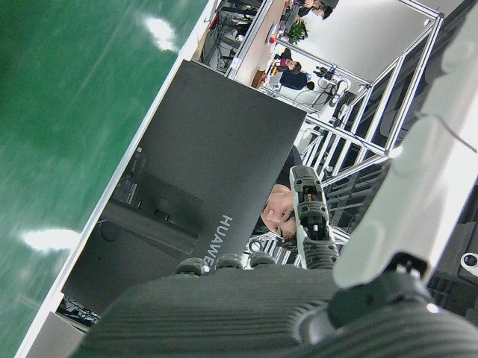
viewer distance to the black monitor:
606 millimeters
